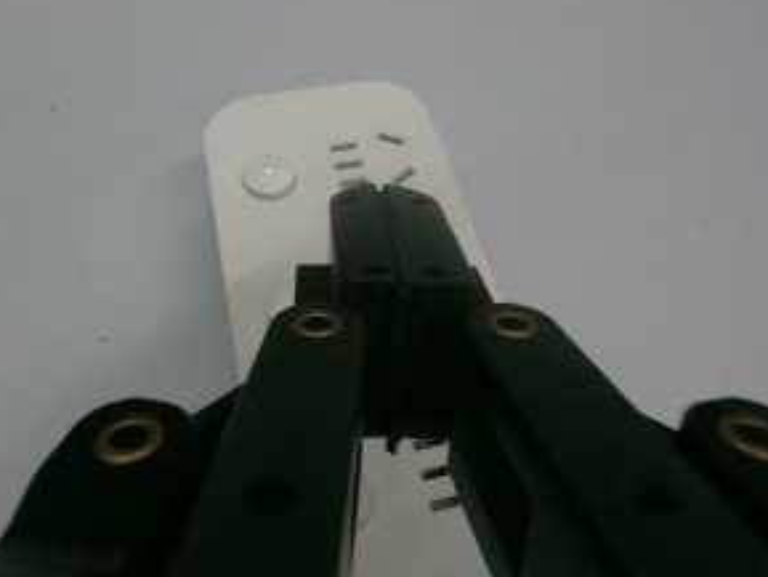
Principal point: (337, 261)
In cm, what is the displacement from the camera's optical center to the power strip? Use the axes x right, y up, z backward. (-1.0, 3.3, -16.5)
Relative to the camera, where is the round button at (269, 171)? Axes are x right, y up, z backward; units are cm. (-1.9, 2.4, -15.8)
